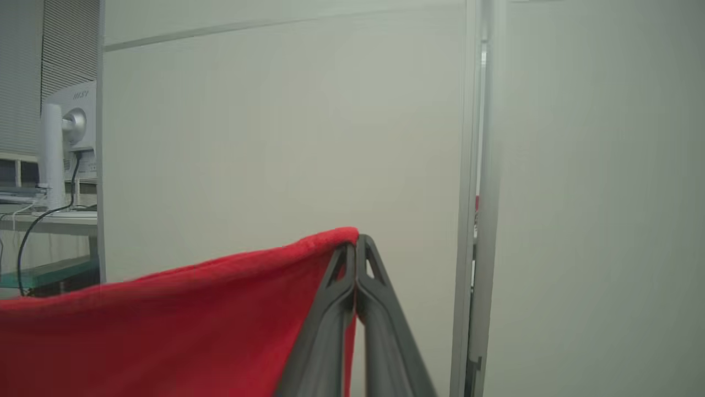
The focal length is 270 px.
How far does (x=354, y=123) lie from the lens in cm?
53.2

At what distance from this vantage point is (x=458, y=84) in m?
0.495

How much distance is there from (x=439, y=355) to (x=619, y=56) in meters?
0.646

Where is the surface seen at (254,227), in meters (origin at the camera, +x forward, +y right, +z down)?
(0.600, -0.217, 0.017)

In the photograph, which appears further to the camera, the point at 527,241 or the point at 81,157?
the point at 81,157

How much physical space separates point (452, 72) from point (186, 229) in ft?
2.144

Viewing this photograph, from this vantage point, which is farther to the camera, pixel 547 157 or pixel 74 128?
pixel 74 128

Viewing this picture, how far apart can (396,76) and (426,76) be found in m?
0.054

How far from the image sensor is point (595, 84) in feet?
1.506

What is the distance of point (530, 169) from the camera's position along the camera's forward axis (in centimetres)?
50.0

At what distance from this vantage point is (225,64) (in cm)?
56.1

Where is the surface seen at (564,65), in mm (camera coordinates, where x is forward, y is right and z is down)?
(465, 374, -273)

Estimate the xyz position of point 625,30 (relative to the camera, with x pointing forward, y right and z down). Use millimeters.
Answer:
(429, 461, -320)

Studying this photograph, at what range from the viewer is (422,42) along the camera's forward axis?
491 millimetres

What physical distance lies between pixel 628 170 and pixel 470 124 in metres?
0.287

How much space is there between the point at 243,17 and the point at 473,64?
46.0 centimetres

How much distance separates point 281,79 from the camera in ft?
1.775

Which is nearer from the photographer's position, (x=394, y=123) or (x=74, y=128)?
(x=394, y=123)

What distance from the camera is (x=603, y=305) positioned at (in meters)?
0.492

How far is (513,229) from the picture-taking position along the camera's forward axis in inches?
20.33

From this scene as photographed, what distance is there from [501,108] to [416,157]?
6.95 inches
